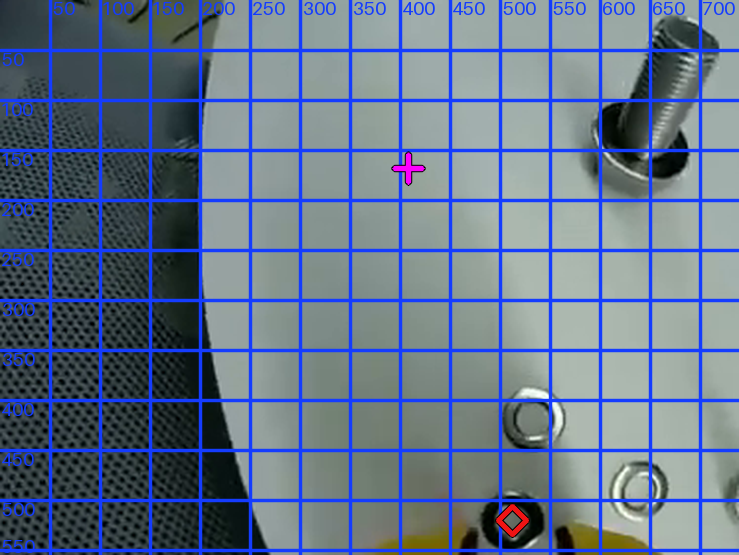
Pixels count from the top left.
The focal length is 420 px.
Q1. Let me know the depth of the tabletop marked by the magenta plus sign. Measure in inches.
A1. around 6.2 in

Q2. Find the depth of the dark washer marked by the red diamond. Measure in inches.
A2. around 4.2 in

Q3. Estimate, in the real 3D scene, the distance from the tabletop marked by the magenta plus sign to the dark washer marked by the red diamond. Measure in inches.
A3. around 5.1 in

